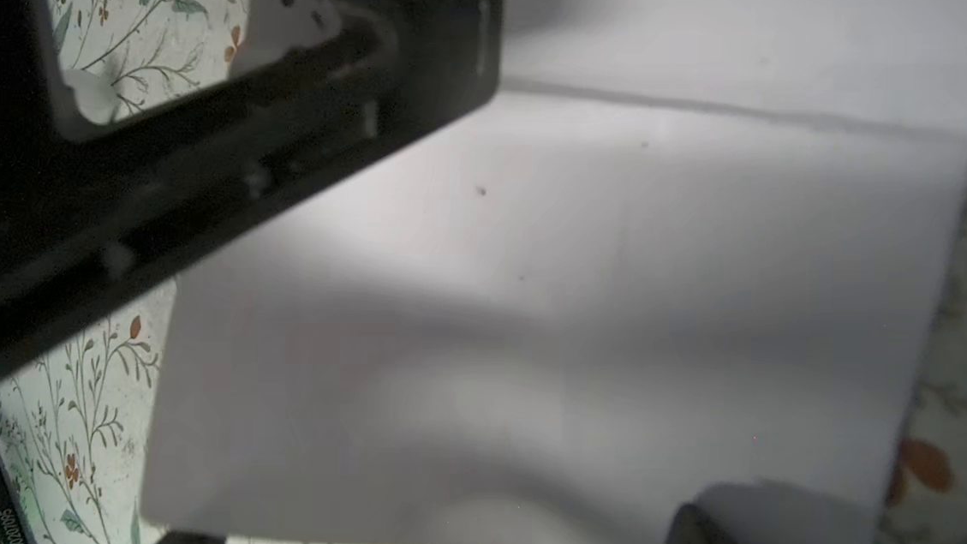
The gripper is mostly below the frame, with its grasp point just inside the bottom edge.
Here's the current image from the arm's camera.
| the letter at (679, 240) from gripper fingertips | 6.0 centimetres |
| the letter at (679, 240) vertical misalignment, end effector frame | 3.9 centimetres up |
